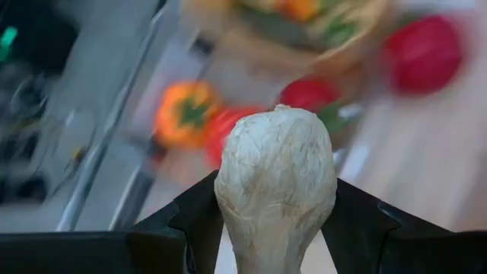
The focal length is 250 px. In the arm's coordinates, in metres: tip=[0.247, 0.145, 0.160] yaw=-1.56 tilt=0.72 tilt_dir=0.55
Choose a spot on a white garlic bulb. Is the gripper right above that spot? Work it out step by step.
White garlic bulb: at (275, 179)
Going straight down, the gripper lands at: (268, 182)
Offset right in the image ~ 0.016 m
Offset up in the image ~ -0.002 m
Image right, in the arm's axes = (cos(yaw), sin(yaw)) = (cos(-1.56), sin(-1.56)) = (0.011, -1.000)
Image up, in the arm's axes = (-sin(yaw), cos(yaw)) = (1.000, 0.011)
Move = offset right * image right + offset up * image up = 0.016 * (0.011, -1.000) + (-0.002) * (1.000, 0.011) = (-0.002, -0.016) m
Goal = tip + move = (0.247, 0.145) + (-0.002, -0.016) = (0.245, 0.129) m
Length of the move = sqrt((-0.002)**2 + (-0.016)**2) = 0.016 m
Lined up (within 0.02 m)? 0.016 < 0.02, so yes
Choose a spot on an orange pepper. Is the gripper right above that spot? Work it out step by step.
Orange pepper: at (184, 113)
Going straight down, the gripper lands at: (268, 182)
Offset right in the image ~ -0.128 m
Offset up in the image ~ 0.085 m
Image right, in the arm's axes = (cos(yaw), sin(yaw)) = (cos(-1.56), sin(-1.56)) = (0.011, -1.000)
Image up, in the arm's axes = (-sin(yaw), cos(yaw)) = (1.000, 0.011)
Move = offset right * image right + offset up * image up = -0.128 * (0.011, -1.000) + 0.085 * (1.000, 0.011) = (0.084, 0.129) m
Goal = tip + move = (0.247, 0.145) + (0.084, 0.129) = (0.331, 0.274) m
Length of the move = sqrt(0.084**2 + 0.129**2) = 0.154 m
Lined up (within 0.02 m)? 0.154 >= 0.02, so no
